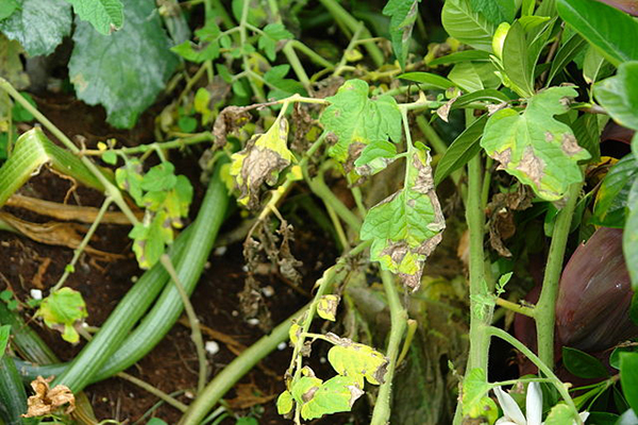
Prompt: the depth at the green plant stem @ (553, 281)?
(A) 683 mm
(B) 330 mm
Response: A

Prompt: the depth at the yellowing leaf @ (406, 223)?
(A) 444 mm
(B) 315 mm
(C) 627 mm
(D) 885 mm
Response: C

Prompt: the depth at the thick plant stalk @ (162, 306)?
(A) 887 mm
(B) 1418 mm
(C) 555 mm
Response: A

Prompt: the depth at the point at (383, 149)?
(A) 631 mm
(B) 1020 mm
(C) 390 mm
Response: A

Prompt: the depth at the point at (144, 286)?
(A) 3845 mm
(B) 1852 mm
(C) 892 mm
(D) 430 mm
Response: C

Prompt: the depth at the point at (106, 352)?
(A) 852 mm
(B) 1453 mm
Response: A

